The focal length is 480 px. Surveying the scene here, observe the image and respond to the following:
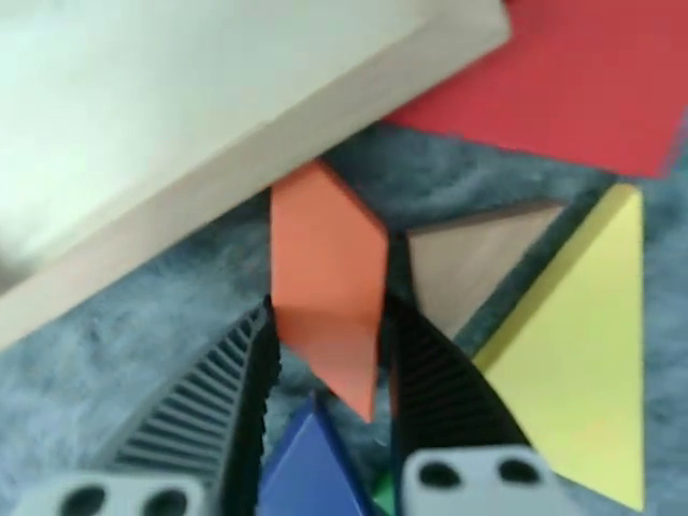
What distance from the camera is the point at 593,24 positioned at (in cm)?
9.2

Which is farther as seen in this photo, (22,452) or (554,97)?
(22,452)

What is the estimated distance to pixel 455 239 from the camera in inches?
4.13

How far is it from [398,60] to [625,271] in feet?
0.225

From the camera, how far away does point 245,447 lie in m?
0.087

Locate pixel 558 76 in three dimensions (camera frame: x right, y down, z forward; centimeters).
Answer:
(4.3, -3.6, 9.6)

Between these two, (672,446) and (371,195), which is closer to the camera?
(371,195)

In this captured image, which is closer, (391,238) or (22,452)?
(391,238)

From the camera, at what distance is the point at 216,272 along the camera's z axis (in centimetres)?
11.5

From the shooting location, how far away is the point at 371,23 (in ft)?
0.295

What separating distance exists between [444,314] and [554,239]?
0.032m

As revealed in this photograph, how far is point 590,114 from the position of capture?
0.099 metres

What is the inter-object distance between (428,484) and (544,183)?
0.071m

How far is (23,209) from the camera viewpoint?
0.346ft

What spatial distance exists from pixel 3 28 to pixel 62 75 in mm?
14

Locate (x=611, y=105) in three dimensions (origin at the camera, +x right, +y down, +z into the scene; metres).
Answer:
(0.054, -0.031, 0.098)

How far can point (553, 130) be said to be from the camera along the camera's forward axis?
0.100m

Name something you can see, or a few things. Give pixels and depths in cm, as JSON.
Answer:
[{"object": "orange wooden parallelogram", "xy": [328, 253], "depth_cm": 10.3}]
